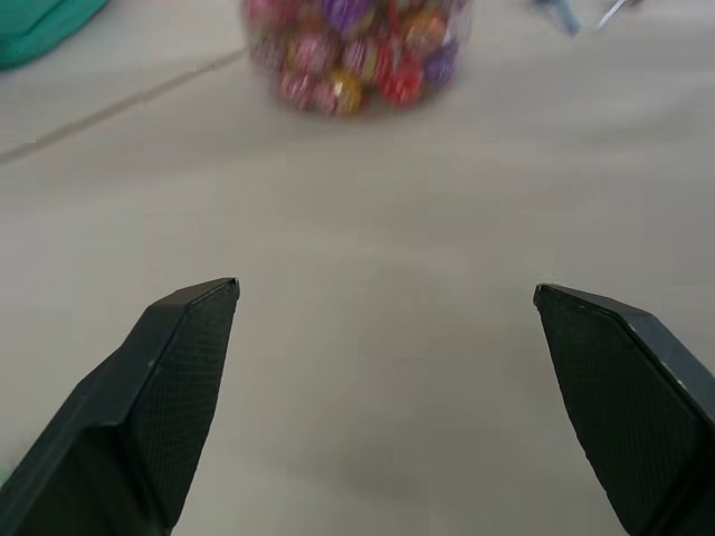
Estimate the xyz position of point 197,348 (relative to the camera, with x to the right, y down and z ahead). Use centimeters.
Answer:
(-2.7, 1.4, 7.5)

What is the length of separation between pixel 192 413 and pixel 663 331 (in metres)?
0.078

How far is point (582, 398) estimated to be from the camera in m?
0.081

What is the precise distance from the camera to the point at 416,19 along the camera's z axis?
0.713 ft

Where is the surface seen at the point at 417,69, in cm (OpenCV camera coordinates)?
(3.2, -10.9, 23.8)

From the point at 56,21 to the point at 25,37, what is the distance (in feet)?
0.092

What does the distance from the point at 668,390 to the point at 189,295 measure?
0.079 metres

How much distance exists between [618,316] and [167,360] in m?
0.073

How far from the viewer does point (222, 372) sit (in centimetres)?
9.1

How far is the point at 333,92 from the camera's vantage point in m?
0.250

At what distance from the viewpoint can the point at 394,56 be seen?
232 mm

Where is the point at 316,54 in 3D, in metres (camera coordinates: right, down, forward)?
(-0.023, -0.120, 0.243)

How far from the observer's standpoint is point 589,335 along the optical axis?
0.262ft

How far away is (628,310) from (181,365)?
0.245 feet

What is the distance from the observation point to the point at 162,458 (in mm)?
64

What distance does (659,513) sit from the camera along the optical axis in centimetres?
6.2

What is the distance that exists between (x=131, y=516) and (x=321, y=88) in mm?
237

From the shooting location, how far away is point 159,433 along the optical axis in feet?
0.206
